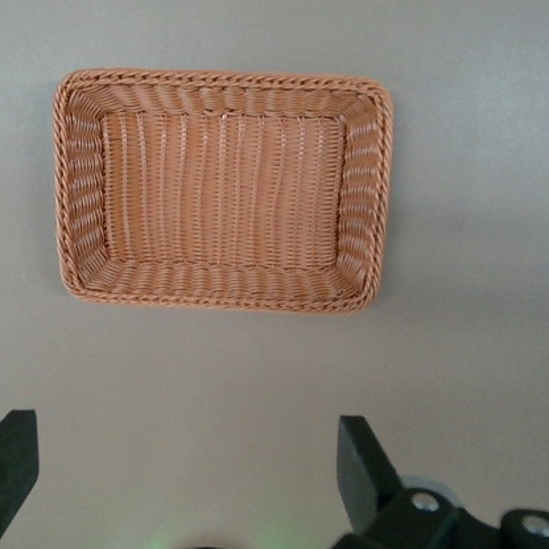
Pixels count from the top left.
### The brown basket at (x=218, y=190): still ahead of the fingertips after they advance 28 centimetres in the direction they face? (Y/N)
Y

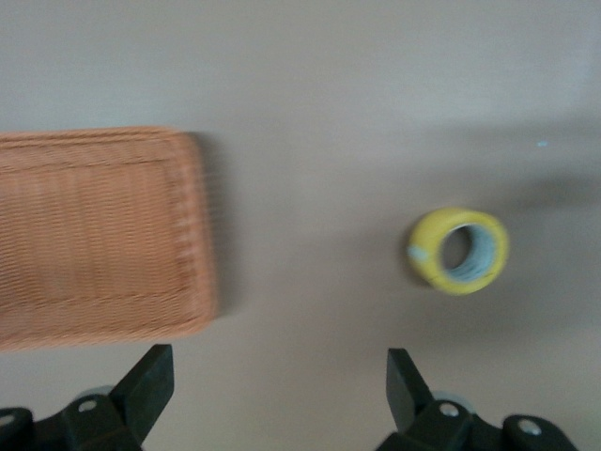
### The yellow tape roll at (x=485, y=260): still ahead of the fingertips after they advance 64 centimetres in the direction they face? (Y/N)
N

